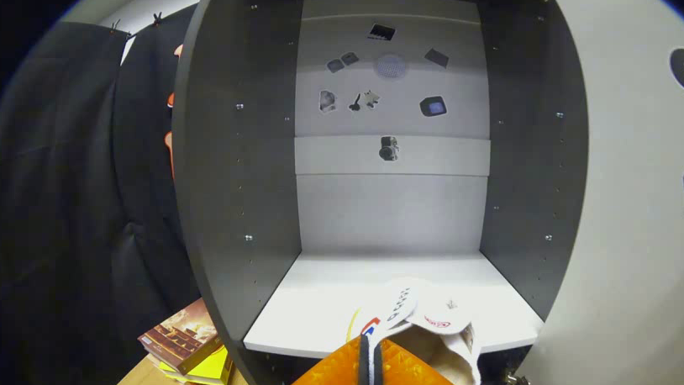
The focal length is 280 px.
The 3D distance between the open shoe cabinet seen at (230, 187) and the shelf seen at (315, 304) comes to 195 mm.
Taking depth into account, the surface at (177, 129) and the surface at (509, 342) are 392 mm apart.
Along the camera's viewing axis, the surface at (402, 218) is 482 mm out.
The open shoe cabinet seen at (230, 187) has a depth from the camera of 268 mm.
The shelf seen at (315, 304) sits 322 mm from the camera.
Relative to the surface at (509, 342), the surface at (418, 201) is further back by 264 mm.
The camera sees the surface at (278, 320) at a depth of 287 mm.
